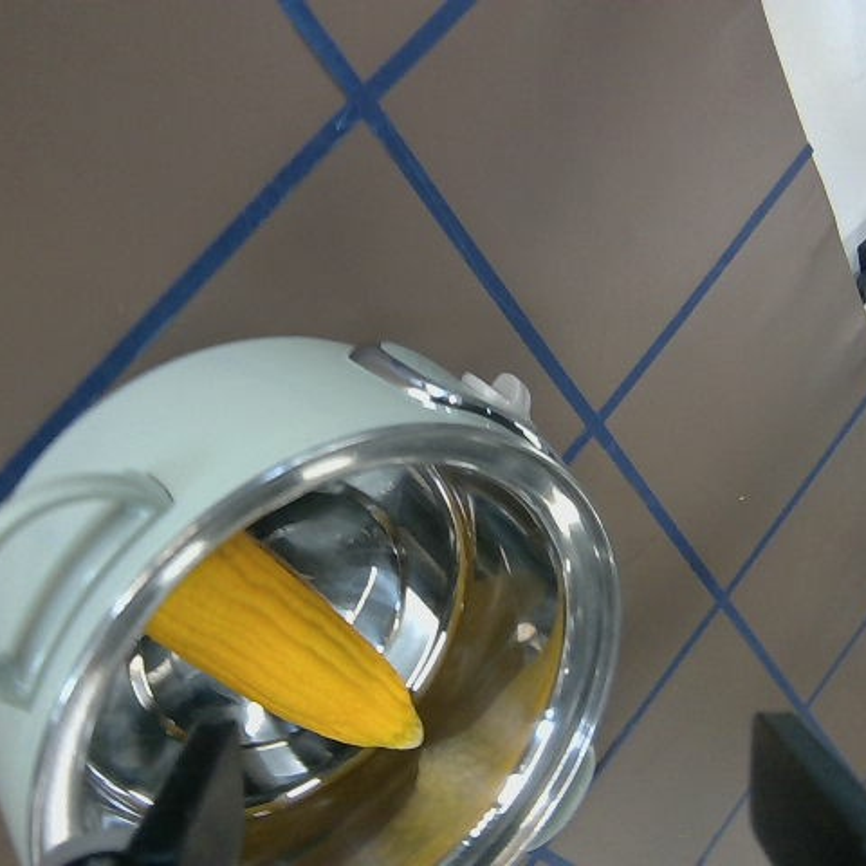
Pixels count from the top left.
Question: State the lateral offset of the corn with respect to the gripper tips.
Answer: 7.8 cm left

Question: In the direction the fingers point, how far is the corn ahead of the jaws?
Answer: 14.2 cm

